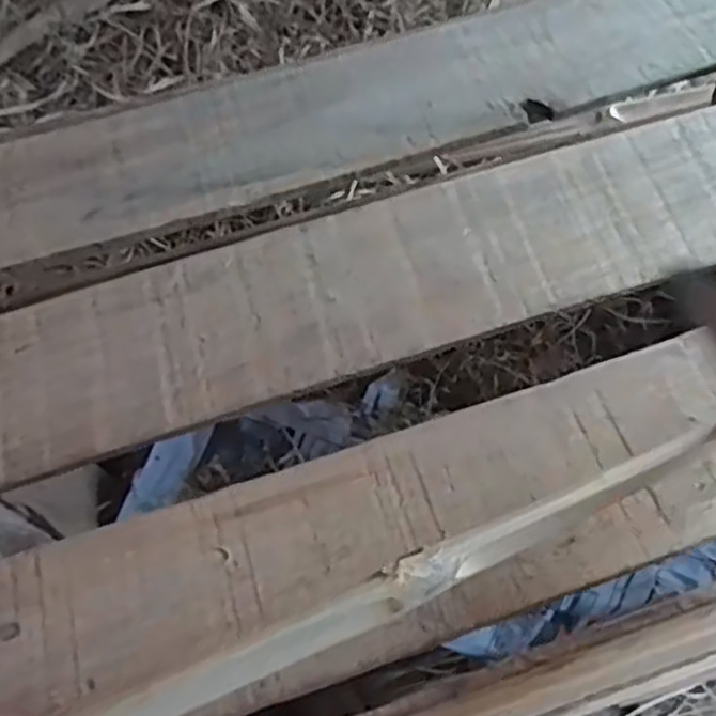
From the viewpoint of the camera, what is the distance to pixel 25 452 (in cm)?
36.0

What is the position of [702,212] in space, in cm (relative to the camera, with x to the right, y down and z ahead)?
(17.0, -7.1, 36.7)

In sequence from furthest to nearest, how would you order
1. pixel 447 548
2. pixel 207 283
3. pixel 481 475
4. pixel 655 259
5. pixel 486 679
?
pixel 207 283, pixel 655 259, pixel 481 475, pixel 486 679, pixel 447 548

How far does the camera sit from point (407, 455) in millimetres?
329

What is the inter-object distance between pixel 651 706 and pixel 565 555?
1.377 ft

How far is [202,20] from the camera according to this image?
2.777ft

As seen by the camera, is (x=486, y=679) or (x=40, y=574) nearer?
(x=486, y=679)

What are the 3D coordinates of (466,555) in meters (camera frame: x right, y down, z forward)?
(0.036, 0.065, 0.245)

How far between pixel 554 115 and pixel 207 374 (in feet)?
0.74

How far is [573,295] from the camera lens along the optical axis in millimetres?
354

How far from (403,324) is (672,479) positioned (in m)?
0.14

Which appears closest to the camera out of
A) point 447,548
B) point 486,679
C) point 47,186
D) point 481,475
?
point 447,548

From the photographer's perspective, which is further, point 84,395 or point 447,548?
point 84,395

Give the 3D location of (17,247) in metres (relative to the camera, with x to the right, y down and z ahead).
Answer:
(-0.165, -0.052, 0.426)

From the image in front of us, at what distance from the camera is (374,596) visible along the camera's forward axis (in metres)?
0.24

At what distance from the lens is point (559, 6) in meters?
0.47

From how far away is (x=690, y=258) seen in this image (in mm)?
355

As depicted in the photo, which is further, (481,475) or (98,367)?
(98,367)

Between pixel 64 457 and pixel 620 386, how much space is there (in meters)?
0.24

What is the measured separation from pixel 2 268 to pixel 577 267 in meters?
0.28

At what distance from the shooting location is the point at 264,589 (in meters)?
0.31

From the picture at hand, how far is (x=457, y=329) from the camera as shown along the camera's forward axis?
1.170 ft

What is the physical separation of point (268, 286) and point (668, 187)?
0.666 ft
